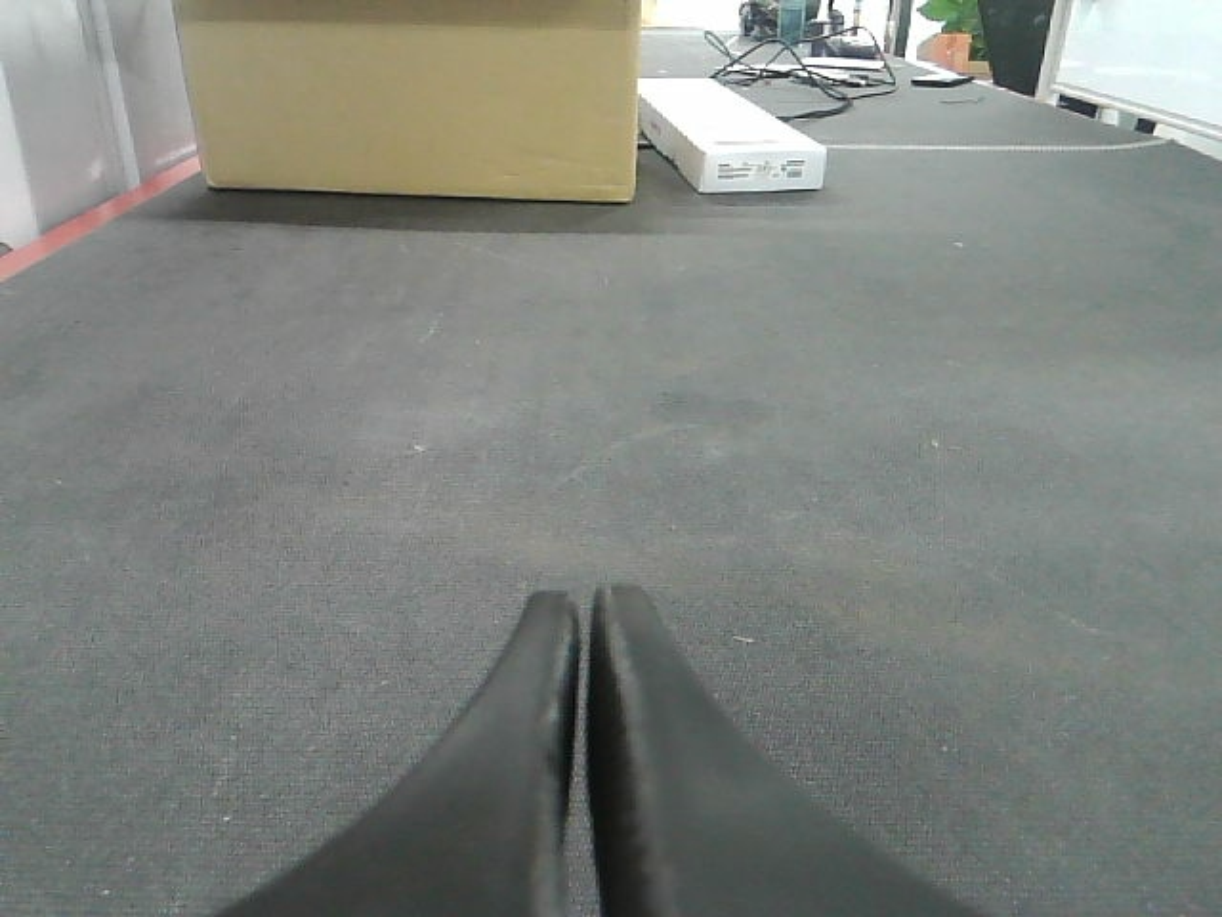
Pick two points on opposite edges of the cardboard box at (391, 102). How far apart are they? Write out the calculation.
True span ≈ 45.1 cm
Edges: (189, 102), (636, 102)
Apparent span = 636 − 189 = 447 px
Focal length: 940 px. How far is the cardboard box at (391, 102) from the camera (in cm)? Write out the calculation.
Distance from the camera = focal length × true span / apparent span = 940 × 45.1 / 447 = 94.8 cm
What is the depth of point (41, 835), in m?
0.286
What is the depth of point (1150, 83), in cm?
141.6
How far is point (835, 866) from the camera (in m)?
0.064
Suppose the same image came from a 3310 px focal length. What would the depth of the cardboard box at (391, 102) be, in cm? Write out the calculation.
Distance from the camera = focal length × true span / apparent span = 3310 × 45.1 / 447 = 334.0 cm
